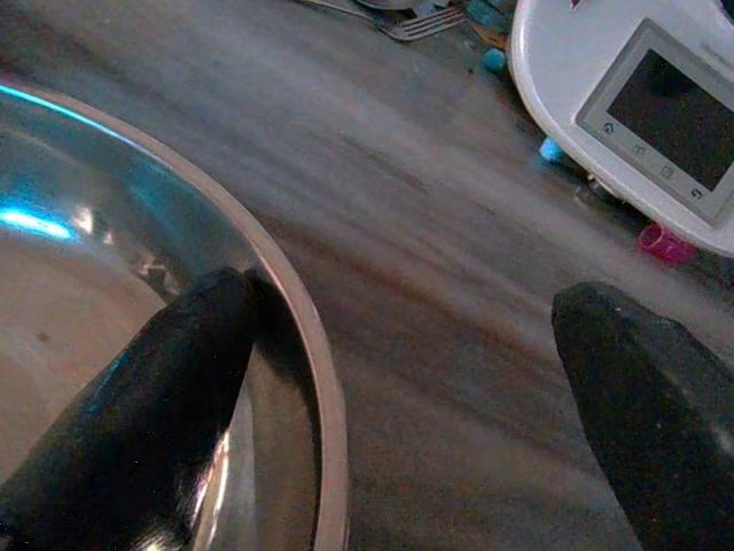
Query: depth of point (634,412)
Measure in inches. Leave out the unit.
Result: 2.7
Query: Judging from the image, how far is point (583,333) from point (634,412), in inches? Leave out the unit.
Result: 0.7
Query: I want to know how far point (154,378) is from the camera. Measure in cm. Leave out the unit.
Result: 6.4
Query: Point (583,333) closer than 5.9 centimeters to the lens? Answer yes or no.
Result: no
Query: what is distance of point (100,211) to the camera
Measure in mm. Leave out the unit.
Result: 111
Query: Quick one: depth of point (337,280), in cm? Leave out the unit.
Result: 14.9
